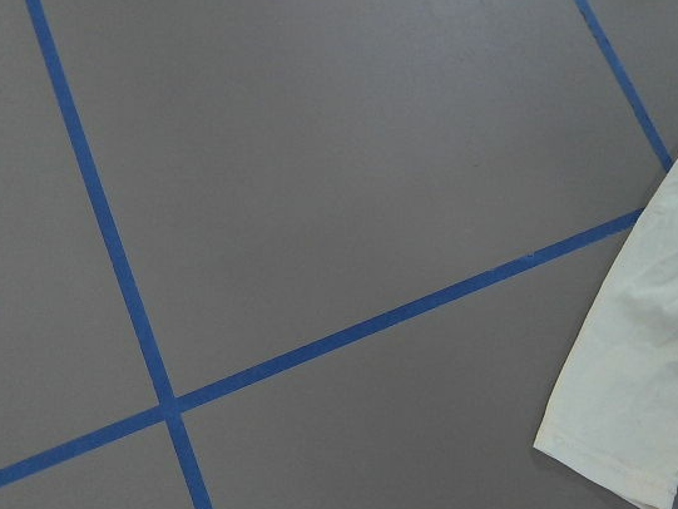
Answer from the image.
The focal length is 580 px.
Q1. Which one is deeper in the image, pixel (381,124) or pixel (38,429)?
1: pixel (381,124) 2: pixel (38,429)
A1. 1: pixel (381,124)

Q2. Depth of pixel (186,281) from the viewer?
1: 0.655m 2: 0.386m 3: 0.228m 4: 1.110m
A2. 2: 0.386m

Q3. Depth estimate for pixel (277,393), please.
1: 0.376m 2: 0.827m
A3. 1: 0.376m

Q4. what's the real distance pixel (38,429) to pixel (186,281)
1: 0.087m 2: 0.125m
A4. 2: 0.125m

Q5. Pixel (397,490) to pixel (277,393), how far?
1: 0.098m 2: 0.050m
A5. 1: 0.098m

